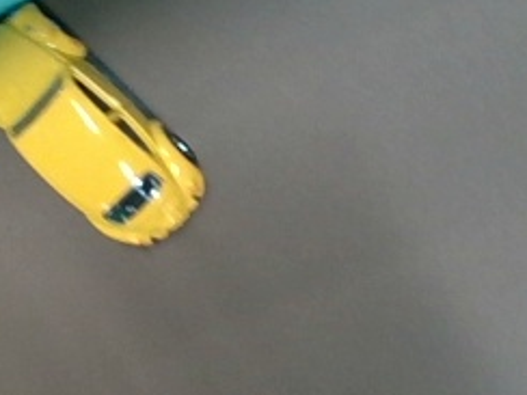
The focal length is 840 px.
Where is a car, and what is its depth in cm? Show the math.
Pixel: (87, 124)
Edges: (37, 171), (120, 86)
Apparent span = √((120 - 37)² + (171 - 86)²) = 119 px
Real span ≈ 4.6 cm
Distance = focal length · real span / apparent span = 840 · 4.6 / 119 = 32.5 cm
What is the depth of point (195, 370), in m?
0.360
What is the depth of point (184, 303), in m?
0.355
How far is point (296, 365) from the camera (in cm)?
35.4
